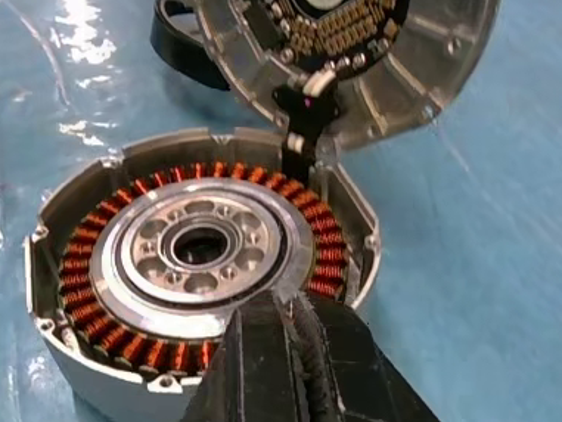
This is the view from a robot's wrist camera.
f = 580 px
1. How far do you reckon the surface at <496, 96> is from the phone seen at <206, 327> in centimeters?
phone not visible
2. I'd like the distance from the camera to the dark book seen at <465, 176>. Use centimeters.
no dark book in this image
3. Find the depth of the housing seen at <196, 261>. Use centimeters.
15.6
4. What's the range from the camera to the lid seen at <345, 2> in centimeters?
15.4
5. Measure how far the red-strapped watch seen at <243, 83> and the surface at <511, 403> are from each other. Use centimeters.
not in the image
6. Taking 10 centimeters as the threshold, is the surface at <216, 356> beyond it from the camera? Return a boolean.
false
